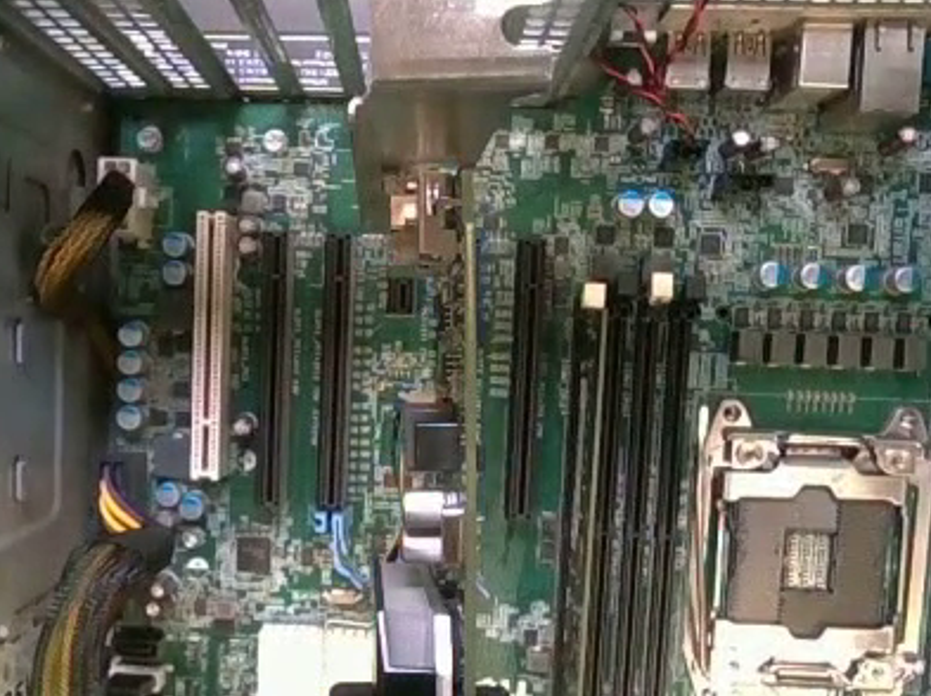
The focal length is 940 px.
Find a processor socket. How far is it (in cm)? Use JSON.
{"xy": [813, 524], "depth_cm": 30.0}
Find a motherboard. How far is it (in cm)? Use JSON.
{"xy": [728, 522], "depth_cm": 30.1}
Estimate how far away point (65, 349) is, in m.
0.289
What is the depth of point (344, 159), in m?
0.301
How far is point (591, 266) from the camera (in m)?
0.298
